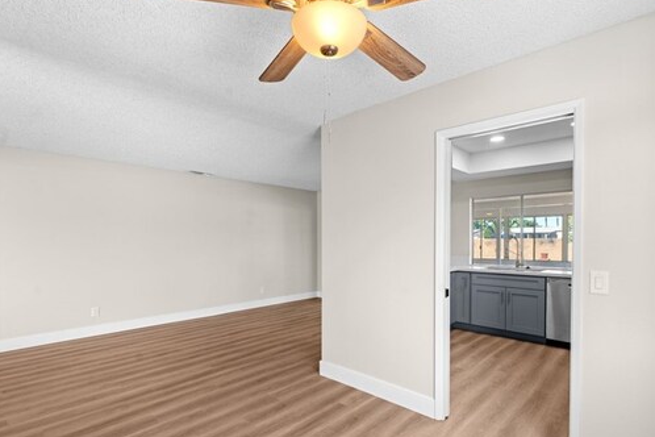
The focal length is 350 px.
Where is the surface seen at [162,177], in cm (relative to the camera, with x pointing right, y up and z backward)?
(-256, 63, -551)

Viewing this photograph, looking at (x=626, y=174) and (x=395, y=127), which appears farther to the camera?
(x=395, y=127)

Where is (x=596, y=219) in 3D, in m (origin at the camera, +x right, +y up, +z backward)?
(1.48, -0.01, -1.89)

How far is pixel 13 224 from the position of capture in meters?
4.22

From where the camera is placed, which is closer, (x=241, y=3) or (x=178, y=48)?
(x=241, y=3)

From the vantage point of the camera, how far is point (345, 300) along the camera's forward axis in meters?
3.18

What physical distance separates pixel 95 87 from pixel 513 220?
554 cm

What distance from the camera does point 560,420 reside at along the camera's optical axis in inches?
93.6

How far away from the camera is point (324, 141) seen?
3469 mm

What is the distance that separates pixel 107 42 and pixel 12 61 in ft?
3.06

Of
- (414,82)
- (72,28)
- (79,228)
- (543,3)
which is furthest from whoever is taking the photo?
(79,228)

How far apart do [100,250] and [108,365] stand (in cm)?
184

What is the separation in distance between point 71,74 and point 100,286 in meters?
3.12

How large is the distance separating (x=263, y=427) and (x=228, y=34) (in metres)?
2.56

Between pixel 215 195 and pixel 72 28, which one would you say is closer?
pixel 72 28

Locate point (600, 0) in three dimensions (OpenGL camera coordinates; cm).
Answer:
(131, 104, -172)

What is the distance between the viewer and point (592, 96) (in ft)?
6.40

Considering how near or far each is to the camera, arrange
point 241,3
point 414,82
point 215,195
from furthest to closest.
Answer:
point 215,195 > point 414,82 > point 241,3

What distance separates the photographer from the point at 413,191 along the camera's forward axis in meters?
2.71

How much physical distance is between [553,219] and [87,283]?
21.7ft

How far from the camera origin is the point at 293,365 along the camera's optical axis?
3569 mm

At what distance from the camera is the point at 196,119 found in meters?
3.74

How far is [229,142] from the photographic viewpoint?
14.8 ft
